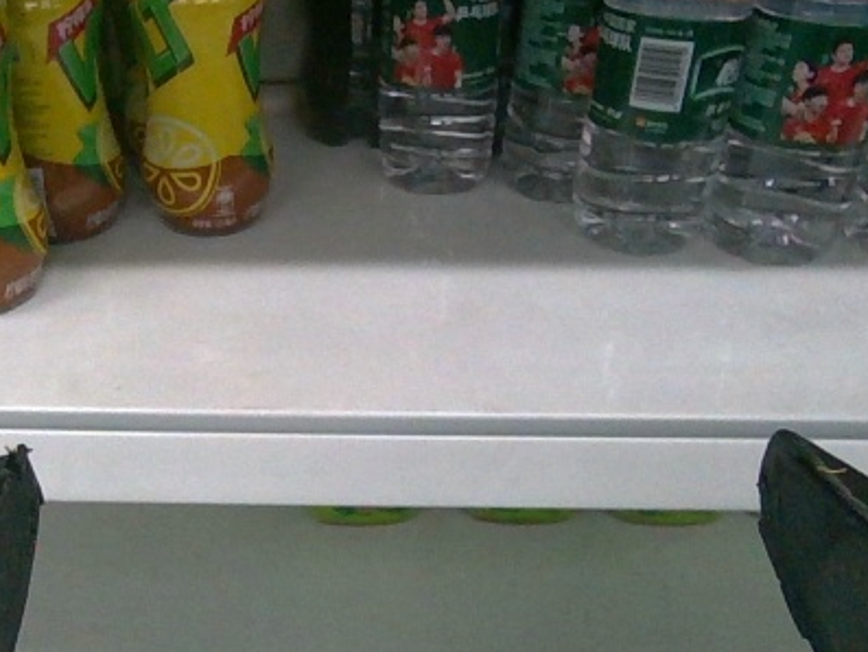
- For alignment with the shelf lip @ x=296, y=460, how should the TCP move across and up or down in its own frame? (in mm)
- The gripper should go 14 millimetres left and 152 millimetres down.
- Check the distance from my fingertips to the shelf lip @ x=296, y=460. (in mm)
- 234 millimetres in a straight line.
